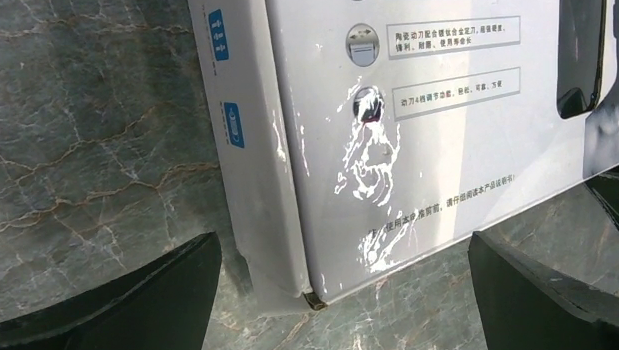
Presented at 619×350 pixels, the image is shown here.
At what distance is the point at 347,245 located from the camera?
0.148 meters

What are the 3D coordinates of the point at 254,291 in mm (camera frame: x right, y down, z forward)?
(-24, 52, 196)

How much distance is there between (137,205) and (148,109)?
38mm

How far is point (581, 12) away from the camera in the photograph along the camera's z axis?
0.203 m

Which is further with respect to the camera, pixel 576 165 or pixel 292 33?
pixel 576 165

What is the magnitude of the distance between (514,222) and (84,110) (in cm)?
28.2

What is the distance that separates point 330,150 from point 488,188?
3.34 inches

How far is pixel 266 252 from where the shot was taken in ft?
0.522

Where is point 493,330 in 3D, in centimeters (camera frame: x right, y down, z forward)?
(5.4, 4.5, 12.0)

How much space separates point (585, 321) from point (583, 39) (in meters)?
0.186

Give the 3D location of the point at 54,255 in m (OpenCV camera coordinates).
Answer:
(-0.092, 0.029, 0.164)

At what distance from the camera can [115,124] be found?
16.7 centimetres

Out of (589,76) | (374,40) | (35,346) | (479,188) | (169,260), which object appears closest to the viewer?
(35,346)

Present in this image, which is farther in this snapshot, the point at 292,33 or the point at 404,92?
the point at 404,92

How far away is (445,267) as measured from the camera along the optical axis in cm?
27.7

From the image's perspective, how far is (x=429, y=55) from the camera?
15.6 cm

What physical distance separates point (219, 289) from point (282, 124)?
99 millimetres

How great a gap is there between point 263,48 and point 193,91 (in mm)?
62

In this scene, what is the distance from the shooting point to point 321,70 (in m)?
0.135

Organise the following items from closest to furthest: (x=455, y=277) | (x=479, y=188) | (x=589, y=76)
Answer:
(x=479, y=188) < (x=589, y=76) < (x=455, y=277)

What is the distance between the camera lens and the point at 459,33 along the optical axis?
6.37 inches

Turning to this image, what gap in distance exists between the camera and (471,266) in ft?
0.467

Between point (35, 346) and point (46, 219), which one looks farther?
point (46, 219)
